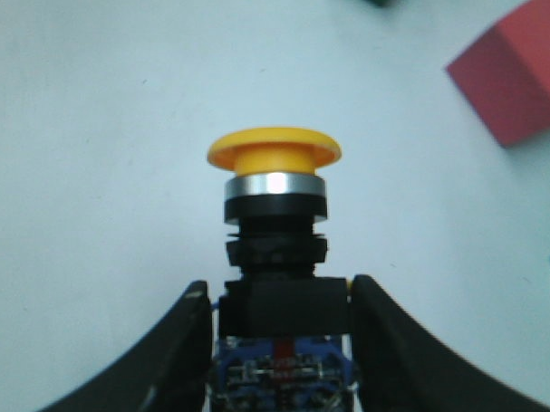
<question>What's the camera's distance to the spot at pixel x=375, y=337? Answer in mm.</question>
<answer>The camera is 92 mm from the spot at pixel x=375, y=337.</answer>
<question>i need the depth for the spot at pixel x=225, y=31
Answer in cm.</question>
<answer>It's roughly 26.6 cm from the lens.</answer>
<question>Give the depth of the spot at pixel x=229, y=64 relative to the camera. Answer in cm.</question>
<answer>About 26.3 cm.</answer>
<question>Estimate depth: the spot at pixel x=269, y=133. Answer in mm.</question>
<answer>Looks like 112 mm.</answer>
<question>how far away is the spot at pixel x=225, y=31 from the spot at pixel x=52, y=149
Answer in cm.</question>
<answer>Straight line: 12.0 cm.</answer>
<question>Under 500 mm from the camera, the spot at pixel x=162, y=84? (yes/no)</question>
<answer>Yes</answer>
